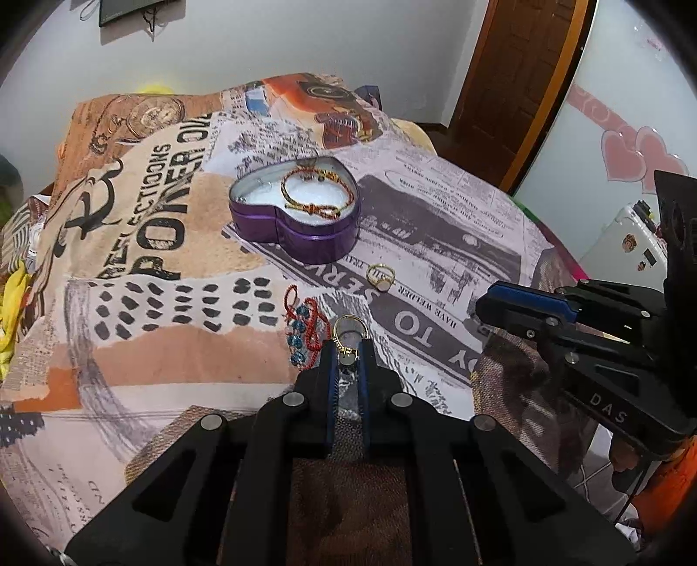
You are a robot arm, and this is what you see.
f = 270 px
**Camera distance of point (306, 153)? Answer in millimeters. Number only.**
287

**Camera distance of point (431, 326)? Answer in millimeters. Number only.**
156

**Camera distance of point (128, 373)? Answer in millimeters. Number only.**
87

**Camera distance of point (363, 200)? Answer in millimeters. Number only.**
232

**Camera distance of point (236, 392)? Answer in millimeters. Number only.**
104

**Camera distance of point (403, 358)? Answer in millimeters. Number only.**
140

